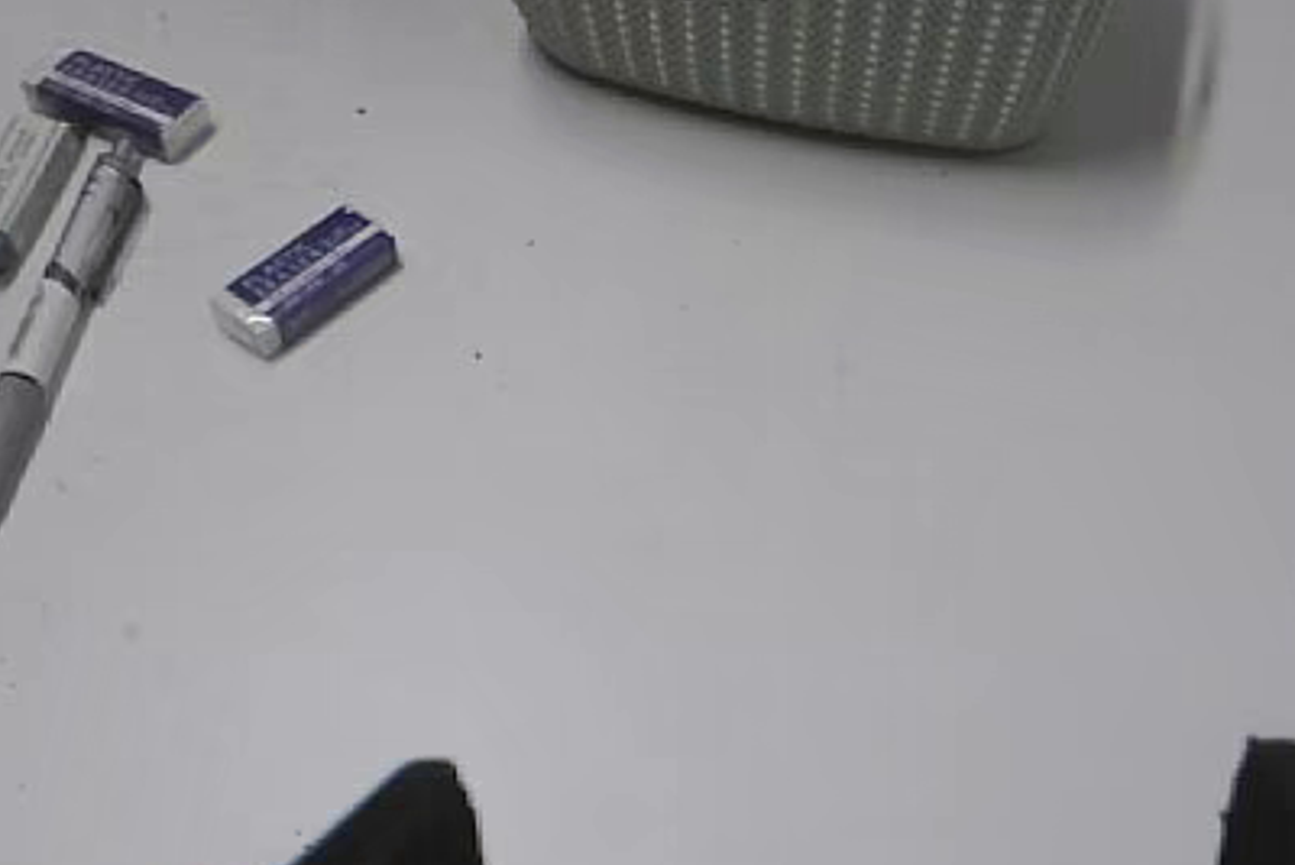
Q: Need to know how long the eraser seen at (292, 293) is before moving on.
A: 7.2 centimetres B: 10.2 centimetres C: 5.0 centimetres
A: C
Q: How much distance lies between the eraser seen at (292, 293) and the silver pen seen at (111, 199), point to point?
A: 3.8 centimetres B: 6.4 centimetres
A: B
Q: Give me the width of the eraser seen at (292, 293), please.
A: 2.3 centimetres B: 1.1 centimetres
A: A
